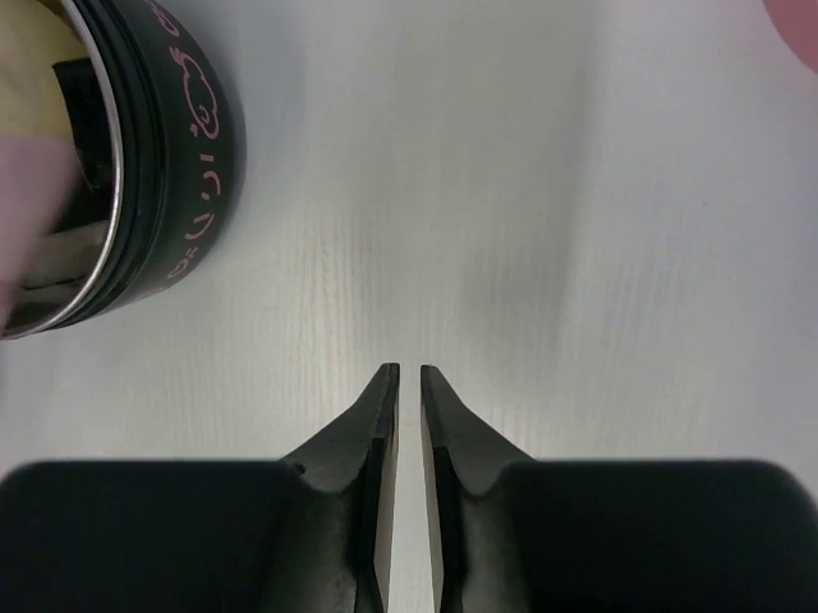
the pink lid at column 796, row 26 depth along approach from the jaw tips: 7.4 cm
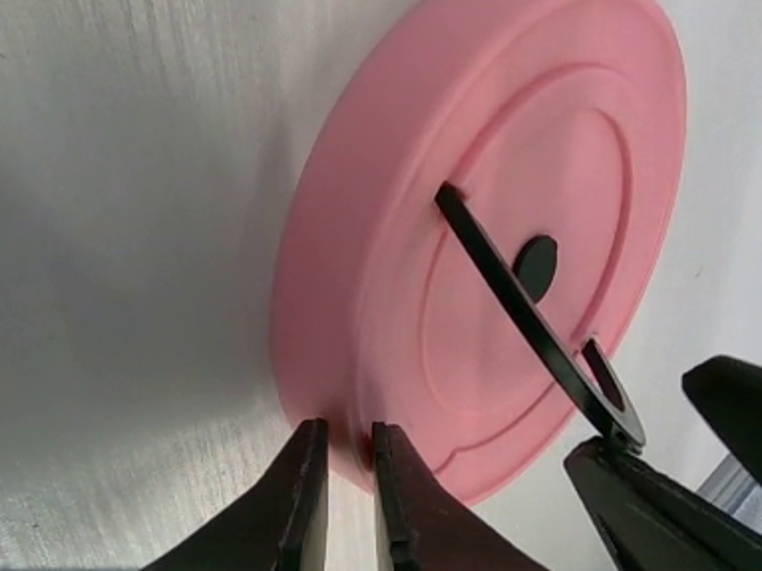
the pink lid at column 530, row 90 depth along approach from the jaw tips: 4.4 cm
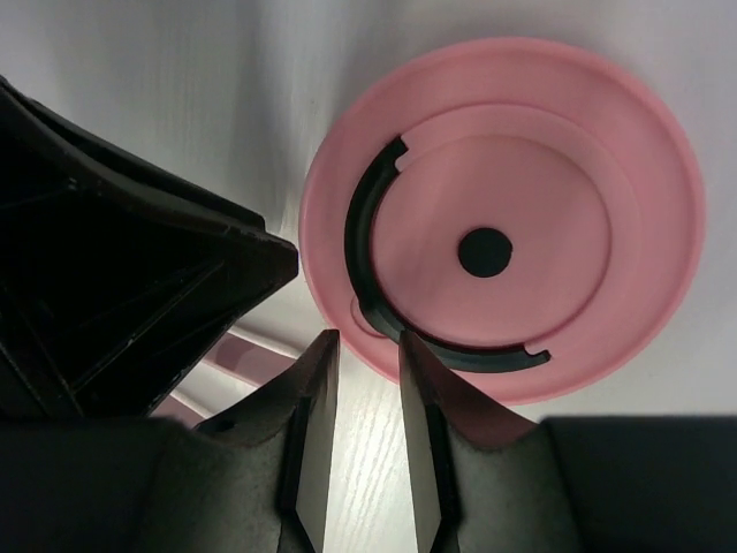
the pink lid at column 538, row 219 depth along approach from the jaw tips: 2.6 cm
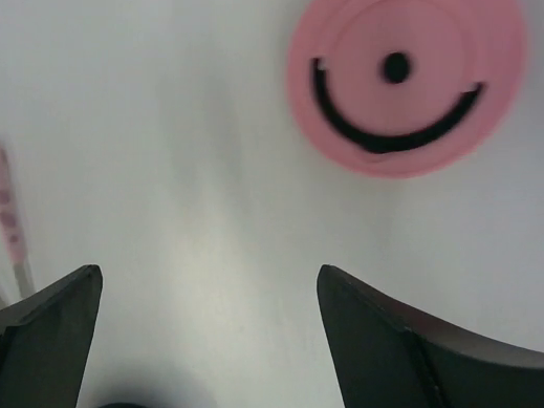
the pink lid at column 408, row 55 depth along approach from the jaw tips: 12.9 cm
